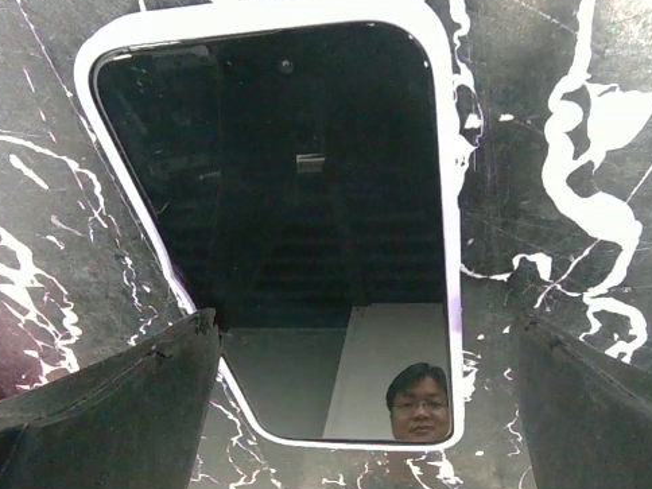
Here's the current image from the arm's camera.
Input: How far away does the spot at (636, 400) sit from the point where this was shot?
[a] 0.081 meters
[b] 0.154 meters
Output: a
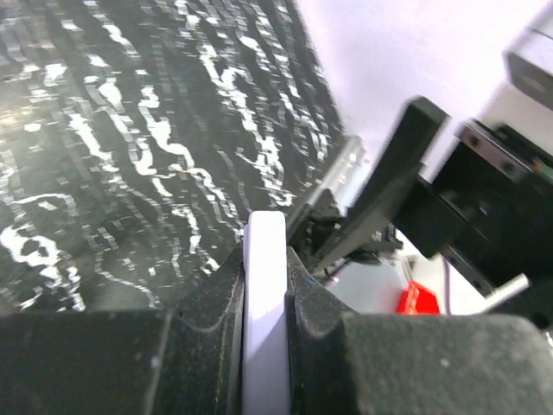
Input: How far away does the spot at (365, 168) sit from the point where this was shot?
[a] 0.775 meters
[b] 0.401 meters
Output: a
